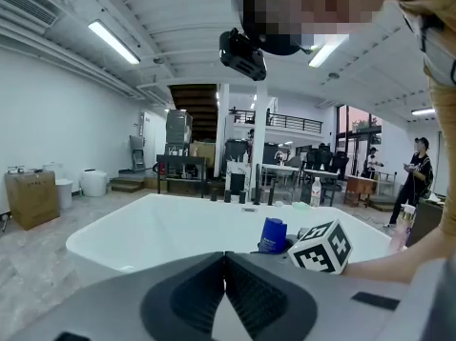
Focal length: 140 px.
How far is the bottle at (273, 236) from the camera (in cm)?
30.2
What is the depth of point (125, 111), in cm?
331.5
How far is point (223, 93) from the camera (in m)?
3.258
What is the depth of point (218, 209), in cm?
96.9
